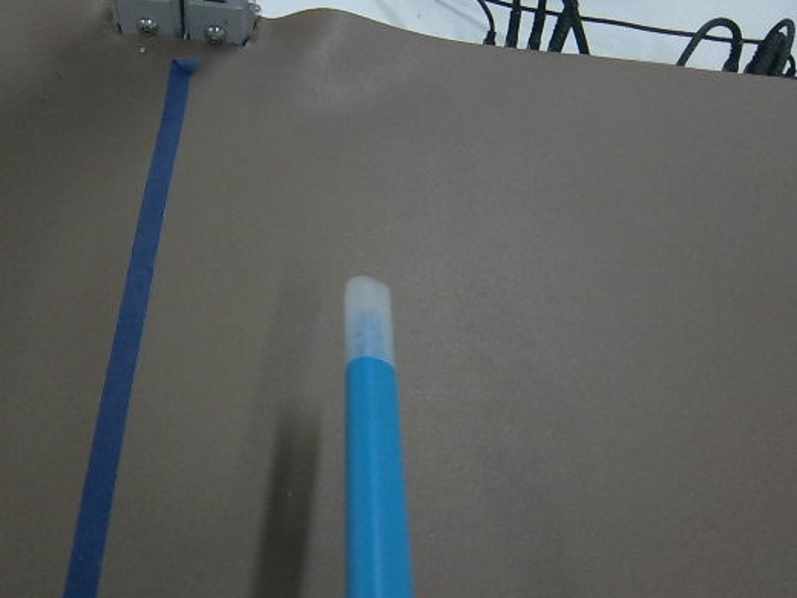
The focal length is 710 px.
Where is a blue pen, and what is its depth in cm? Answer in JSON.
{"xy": [380, 569], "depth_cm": 15.4}
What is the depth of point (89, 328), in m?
0.271
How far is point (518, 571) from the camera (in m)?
0.239
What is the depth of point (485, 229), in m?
0.320
